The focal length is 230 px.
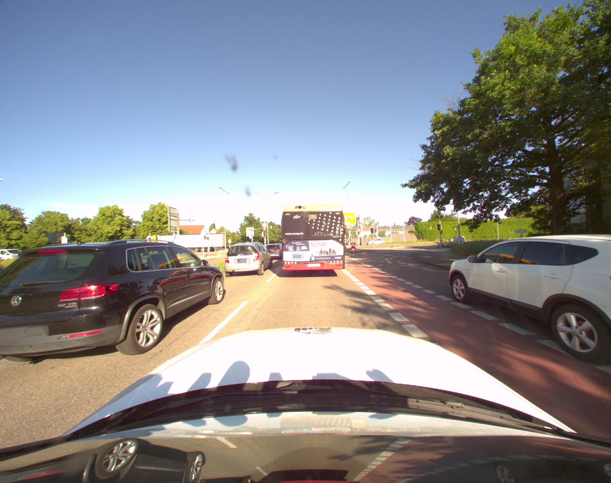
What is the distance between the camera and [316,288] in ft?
24.4

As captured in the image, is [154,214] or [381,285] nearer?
[381,285]

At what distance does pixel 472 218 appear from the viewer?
52.8 ft

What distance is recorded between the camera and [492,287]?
14.5 feet

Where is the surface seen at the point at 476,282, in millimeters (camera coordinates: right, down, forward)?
(3583, 908, 4918)

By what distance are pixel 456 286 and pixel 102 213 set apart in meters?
73.0

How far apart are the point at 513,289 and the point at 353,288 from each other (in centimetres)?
399

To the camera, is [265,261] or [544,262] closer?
[544,262]

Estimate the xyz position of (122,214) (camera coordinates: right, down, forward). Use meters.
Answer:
(-48.54, -6.67, 59.32)

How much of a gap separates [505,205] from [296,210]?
15.4 meters

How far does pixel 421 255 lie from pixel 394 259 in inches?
119

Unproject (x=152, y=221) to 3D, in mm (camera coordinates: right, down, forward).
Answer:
(-37129, -4323, 54062)

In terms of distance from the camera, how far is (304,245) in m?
9.14

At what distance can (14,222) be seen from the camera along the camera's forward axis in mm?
54680

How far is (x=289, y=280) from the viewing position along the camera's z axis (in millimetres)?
8912

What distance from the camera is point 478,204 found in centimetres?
1538

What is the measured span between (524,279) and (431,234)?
2657 inches

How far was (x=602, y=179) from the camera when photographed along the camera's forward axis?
13.1 metres

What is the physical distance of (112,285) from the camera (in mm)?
2951

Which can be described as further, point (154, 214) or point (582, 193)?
point (154, 214)

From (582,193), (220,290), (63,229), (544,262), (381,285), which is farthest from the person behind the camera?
(63,229)

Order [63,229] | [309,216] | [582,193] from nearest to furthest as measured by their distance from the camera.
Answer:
[309,216] < [582,193] < [63,229]

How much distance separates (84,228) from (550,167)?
8299 cm
